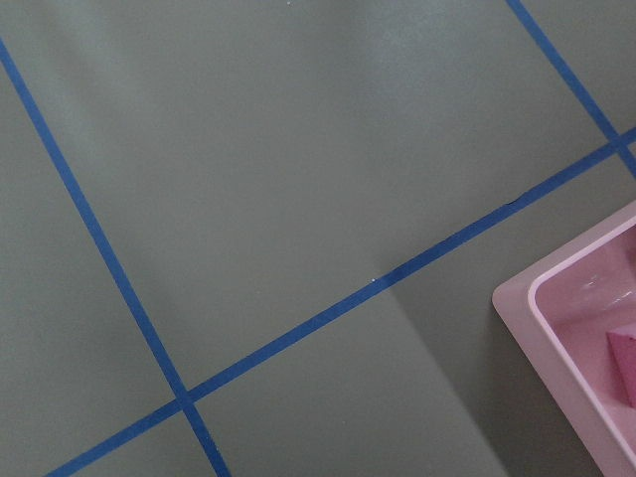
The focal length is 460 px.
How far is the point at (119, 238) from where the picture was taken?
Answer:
Maybe 38.3 cm.
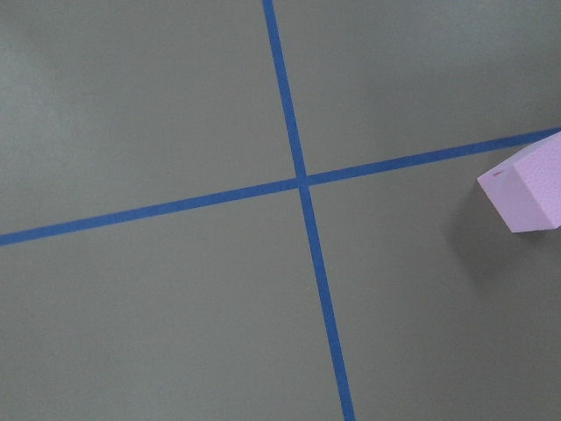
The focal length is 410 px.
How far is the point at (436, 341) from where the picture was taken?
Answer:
Maybe 37.5 cm.
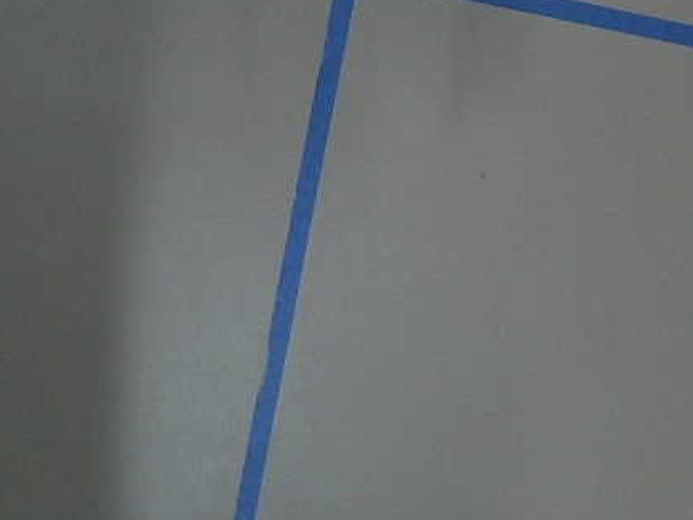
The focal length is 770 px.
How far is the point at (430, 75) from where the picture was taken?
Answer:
Maybe 35.8 cm.
